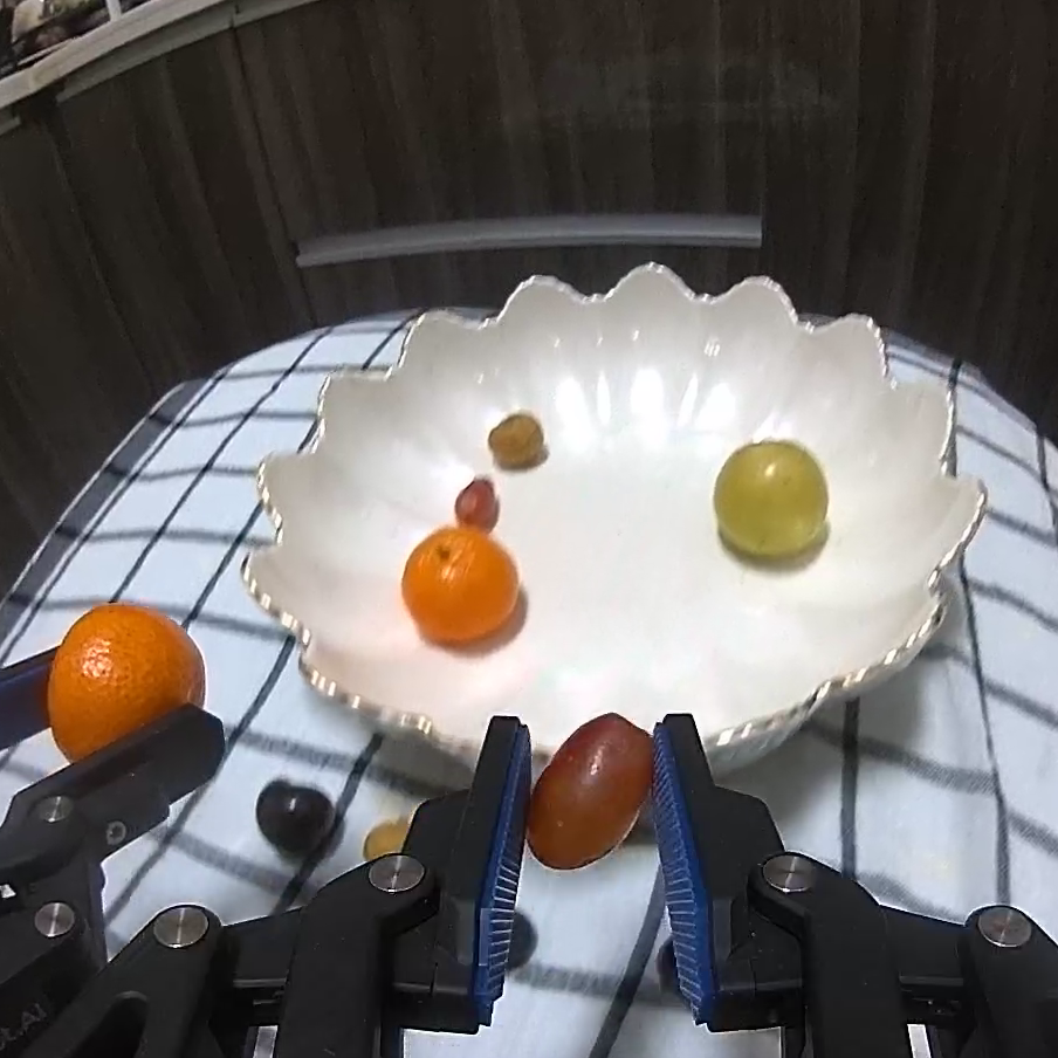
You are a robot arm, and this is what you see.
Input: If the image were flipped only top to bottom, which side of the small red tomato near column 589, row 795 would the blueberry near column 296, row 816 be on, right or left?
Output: left
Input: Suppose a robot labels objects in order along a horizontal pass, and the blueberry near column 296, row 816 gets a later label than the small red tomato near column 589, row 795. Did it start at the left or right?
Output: right
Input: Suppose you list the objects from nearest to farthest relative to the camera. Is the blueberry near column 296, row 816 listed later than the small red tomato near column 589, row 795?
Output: yes
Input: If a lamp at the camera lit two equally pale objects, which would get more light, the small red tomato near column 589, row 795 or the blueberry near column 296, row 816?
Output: the small red tomato
